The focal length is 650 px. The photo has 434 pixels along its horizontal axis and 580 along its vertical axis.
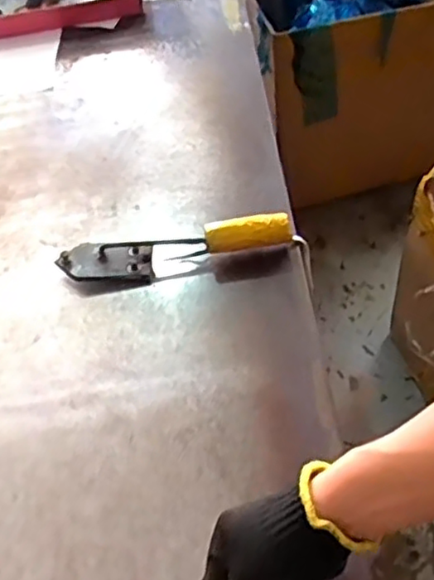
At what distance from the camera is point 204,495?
2.060 feet

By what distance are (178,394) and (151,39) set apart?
0.64 metres

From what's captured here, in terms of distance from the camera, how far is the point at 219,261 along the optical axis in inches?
30.33

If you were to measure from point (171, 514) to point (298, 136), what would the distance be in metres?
1.17

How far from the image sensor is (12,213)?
2.804ft

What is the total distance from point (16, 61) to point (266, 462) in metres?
0.76

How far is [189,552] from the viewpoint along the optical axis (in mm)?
600

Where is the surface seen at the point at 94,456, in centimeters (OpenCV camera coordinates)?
(-11.7, 16.0, 66.1)

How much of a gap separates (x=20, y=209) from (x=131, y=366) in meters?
0.29

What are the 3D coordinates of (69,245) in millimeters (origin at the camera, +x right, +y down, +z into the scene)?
(-179, -55, 812)

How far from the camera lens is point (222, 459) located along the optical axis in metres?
0.64

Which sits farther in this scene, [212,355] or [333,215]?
[333,215]

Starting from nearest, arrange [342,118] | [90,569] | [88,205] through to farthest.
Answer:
[90,569], [88,205], [342,118]

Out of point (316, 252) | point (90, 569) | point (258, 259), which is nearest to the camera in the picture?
point (90, 569)

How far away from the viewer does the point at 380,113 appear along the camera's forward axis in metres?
1.60

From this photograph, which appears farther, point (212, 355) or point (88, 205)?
point (88, 205)

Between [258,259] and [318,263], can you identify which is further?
[318,263]

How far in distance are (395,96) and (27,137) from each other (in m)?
1.00

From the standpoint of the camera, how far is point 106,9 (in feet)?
3.53

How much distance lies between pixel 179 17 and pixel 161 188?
15.90 inches

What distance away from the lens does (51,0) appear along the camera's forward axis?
3.653 ft

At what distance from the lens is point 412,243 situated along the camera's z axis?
1243 millimetres

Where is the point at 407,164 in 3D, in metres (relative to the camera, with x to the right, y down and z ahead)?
(0.531, -0.350, 1.774)
